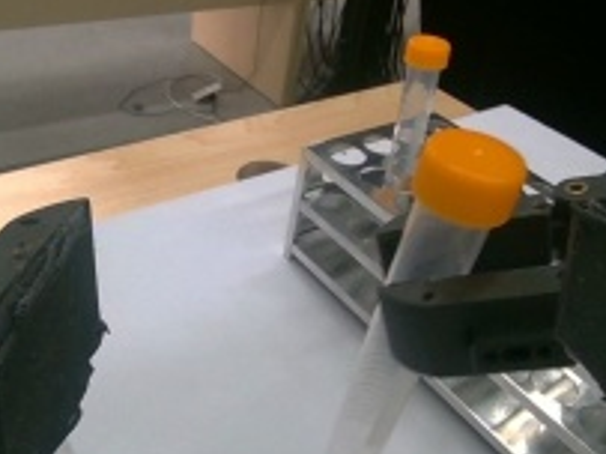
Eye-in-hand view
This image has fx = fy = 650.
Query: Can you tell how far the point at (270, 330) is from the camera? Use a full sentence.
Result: From where the picture was taken, the point at (270, 330) is about 327 mm away.
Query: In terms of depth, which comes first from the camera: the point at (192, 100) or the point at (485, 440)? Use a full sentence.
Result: Comparing the point at (192, 100) and the point at (485, 440), the smaller distance from the camera belongs to the point at (485, 440).
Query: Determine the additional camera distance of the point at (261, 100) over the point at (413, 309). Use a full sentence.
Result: The depth of the point at (261, 100) exceeds that of the point at (413, 309) by 1911 mm.
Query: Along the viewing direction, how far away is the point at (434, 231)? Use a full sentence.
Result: In this image, the depth of the point at (434, 231) is roughly 138 mm.
